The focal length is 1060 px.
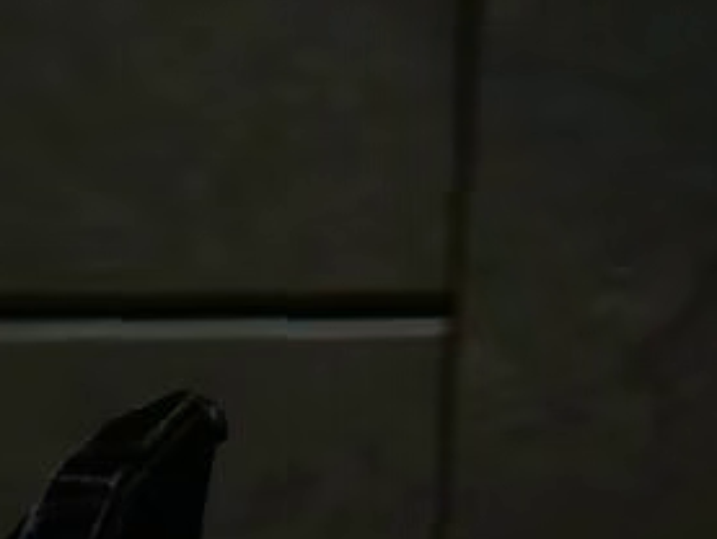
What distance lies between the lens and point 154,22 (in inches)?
9.29

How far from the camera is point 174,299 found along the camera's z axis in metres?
0.306

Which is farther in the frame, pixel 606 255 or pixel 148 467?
pixel 606 255

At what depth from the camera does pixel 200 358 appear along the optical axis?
0.326 meters

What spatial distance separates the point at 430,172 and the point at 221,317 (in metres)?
0.082

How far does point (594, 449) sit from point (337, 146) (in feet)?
0.531

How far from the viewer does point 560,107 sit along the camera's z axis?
0.251 metres

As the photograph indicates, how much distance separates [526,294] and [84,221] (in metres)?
0.123

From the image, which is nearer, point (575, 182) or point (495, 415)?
point (575, 182)

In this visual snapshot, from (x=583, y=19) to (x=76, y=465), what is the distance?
0.177 metres

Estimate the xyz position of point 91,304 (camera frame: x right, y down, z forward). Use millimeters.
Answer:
(-75, 10, 308)

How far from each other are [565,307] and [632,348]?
0.103 feet

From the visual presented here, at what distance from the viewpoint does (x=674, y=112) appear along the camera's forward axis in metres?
0.252

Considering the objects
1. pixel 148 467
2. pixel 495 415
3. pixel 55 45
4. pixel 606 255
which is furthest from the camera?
pixel 495 415

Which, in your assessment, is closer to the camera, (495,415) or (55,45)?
(55,45)

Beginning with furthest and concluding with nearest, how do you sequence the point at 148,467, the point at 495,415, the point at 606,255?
the point at 495,415 → the point at 606,255 → the point at 148,467

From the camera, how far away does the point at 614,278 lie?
29.6cm

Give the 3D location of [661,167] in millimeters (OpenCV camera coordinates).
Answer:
(78, -26, 265)

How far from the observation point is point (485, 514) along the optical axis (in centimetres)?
39.5

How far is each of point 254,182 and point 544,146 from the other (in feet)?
0.242

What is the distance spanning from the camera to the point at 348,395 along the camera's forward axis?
13.35 inches

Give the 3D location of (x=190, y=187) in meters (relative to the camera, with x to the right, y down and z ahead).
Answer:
(-0.042, -0.021, 0.273)

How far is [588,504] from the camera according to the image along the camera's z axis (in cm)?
39.0
